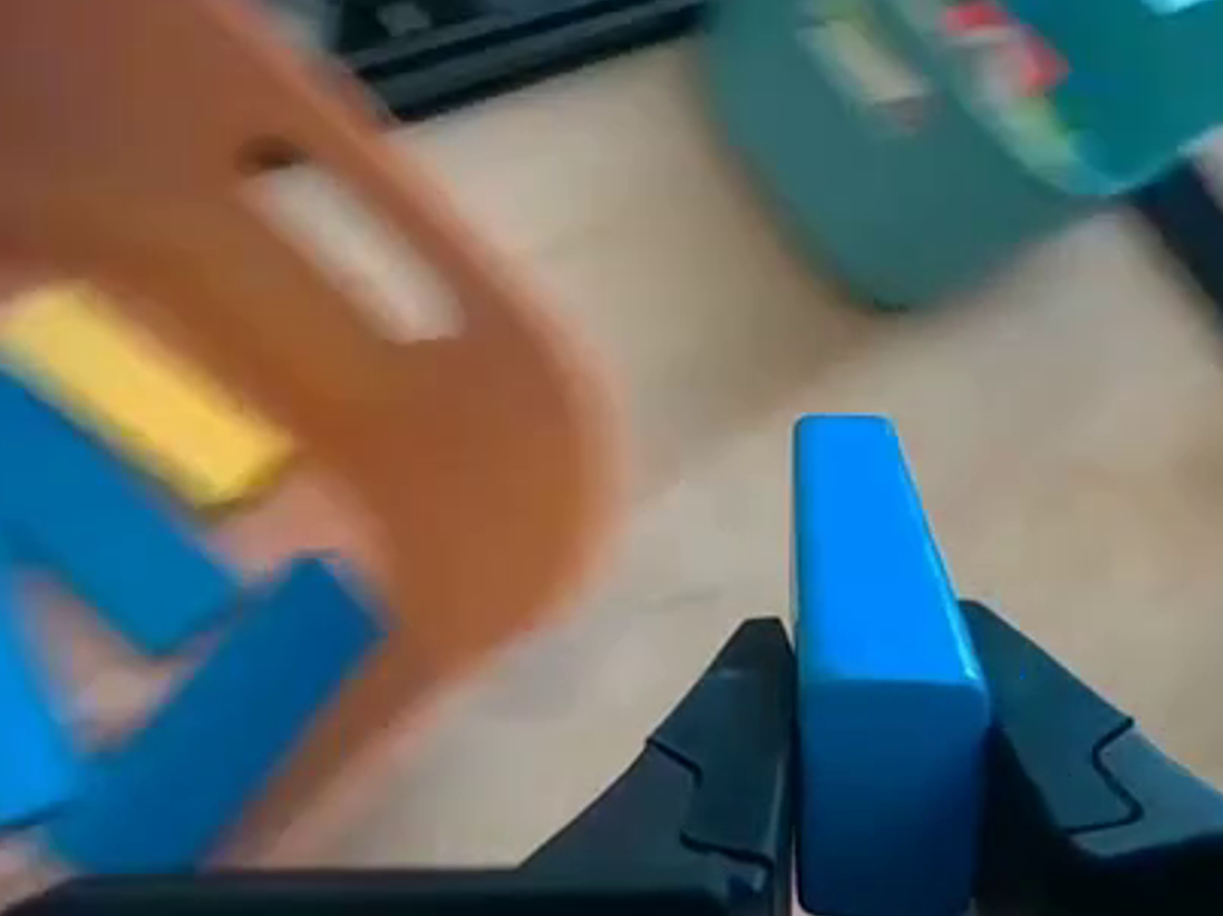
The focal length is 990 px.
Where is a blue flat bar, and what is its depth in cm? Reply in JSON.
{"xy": [881, 602], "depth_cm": 8.8}
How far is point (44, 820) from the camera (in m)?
0.218
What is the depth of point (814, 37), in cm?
35.7
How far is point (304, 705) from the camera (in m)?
0.250
